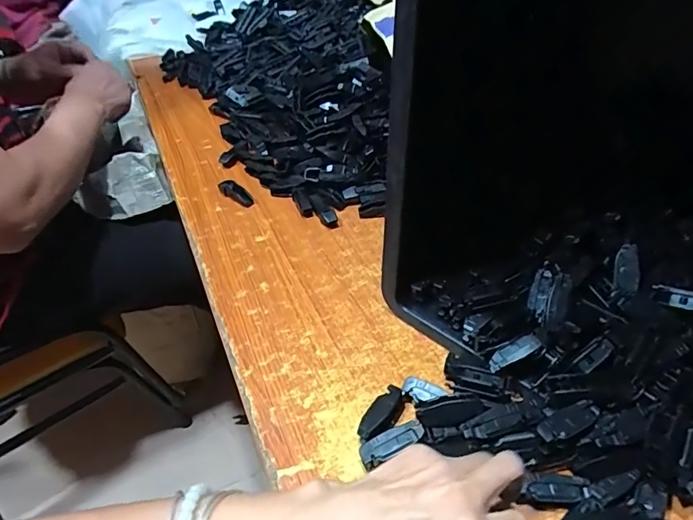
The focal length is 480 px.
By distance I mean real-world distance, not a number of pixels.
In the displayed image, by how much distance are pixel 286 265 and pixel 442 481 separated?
0.290 meters

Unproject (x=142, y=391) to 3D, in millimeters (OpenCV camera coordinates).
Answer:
(-367, 235, 860)

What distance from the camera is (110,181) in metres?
0.686

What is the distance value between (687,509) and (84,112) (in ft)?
2.504

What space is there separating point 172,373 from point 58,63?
631mm

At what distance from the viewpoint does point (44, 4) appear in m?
1.150

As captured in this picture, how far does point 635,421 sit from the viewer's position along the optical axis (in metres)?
0.318

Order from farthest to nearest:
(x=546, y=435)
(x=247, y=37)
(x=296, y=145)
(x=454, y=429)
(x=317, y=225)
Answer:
1. (x=247, y=37)
2. (x=296, y=145)
3. (x=317, y=225)
4. (x=454, y=429)
5. (x=546, y=435)

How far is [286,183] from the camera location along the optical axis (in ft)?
1.911

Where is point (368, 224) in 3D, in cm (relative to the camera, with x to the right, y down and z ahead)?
(2.5, -4.1, 54.9)

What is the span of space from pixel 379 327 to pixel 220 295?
0.160m

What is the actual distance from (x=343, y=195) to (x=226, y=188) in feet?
0.472

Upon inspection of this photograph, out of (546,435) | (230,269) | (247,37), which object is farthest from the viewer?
(247,37)

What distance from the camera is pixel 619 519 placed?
0.965ft

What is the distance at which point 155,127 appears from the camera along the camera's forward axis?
67.5 centimetres

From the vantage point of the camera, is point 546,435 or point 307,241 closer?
point 546,435

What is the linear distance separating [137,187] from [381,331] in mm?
475

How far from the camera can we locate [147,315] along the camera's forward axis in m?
0.925

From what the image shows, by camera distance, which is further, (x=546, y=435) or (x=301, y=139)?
(x=301, y=139)

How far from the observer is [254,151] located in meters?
0.643

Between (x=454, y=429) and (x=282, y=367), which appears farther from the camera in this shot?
(x=282, y=367)

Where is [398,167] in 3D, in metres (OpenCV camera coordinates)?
(0.037, -0.066, 0.342)

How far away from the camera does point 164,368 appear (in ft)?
3.345
